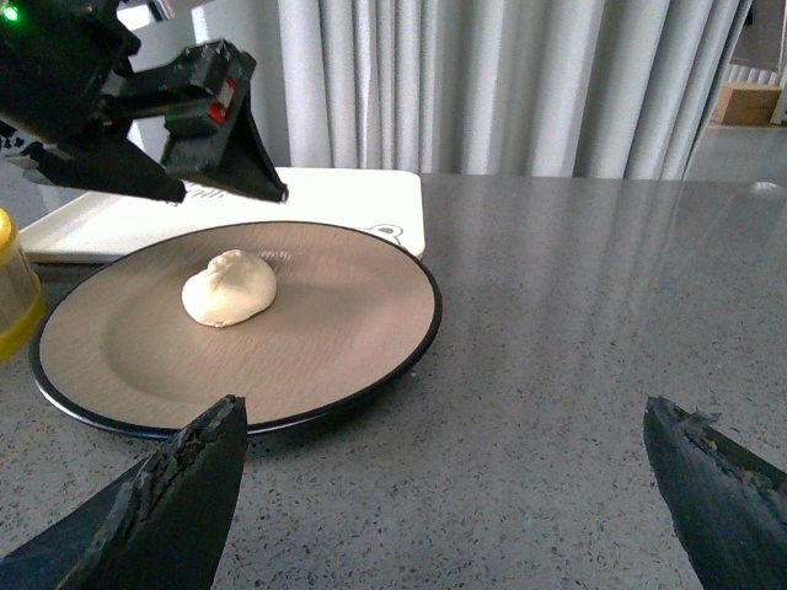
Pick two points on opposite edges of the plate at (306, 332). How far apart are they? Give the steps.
Physical span ≈ 21.2 cm
Edge pixels: (32, 369), (439, 292)
Span in the image = √((439 - 32)² + (369 - 292)²) = 414 px
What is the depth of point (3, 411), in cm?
27.3
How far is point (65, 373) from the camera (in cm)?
23.0
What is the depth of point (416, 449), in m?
0.254
